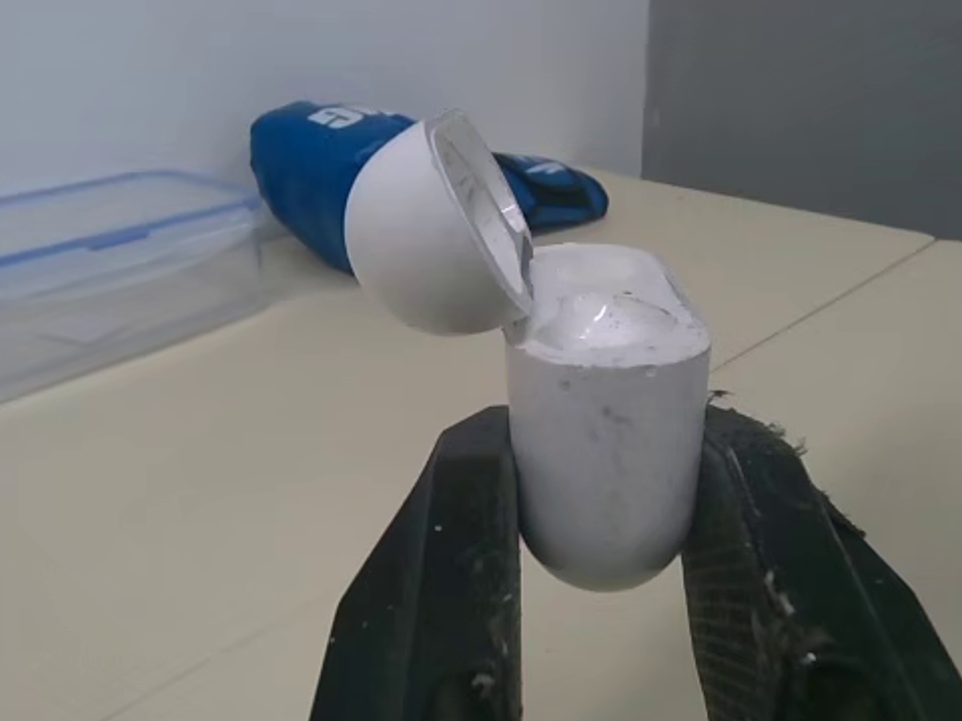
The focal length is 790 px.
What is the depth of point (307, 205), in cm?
57.6
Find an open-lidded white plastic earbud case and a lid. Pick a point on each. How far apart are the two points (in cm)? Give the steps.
Open-lidded white plastic earbud case: at (604, 343), depth ≈ 7.4 cm
Lid: at (435, 225), depth ≈ 7.2 cm
Gap in the image plane ≈ 1.9 cm
Depth gap = 7.4 - 7.2 = 0.2 cm
Total distance = sqrt(gap in the image plane^2 + depth gap^2) = sqrt(1.9^2 + 0.2^2) = 1.9 cm
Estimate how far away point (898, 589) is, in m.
0.065
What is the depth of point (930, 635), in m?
0.063
